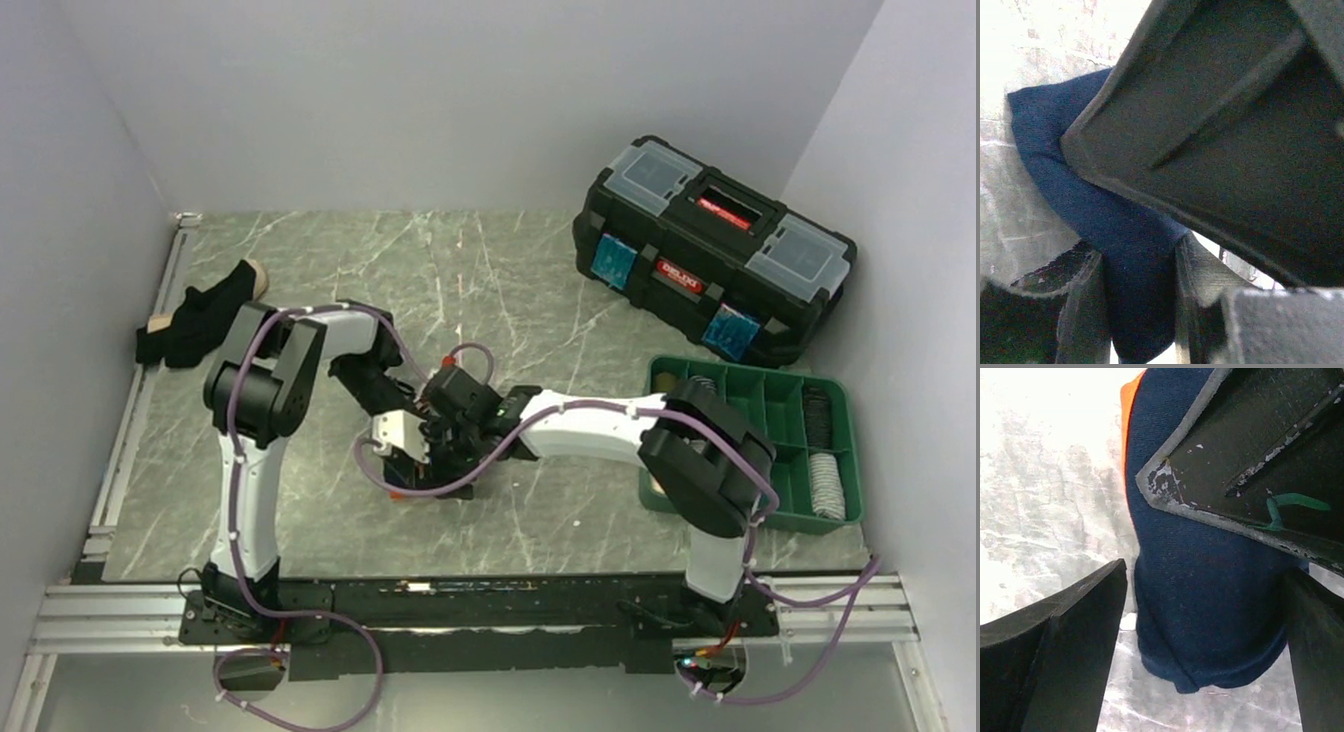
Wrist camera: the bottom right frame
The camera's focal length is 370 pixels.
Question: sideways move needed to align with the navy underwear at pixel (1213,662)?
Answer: 0.005 metres to the right

